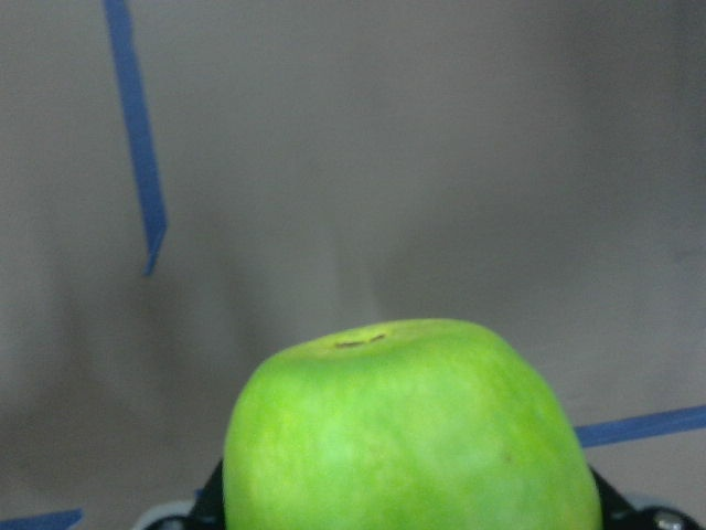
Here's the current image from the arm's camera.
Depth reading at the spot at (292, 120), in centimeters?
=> about 20.3 cm
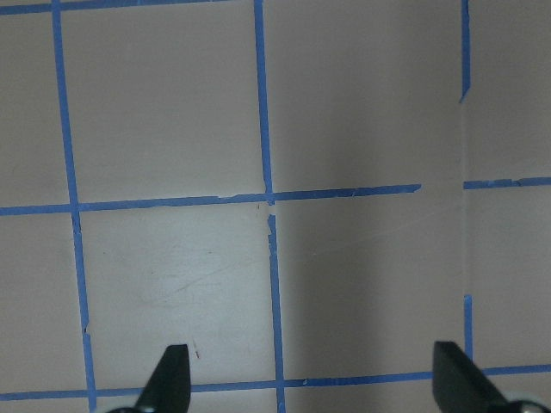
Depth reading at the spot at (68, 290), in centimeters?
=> about 49.8 cm
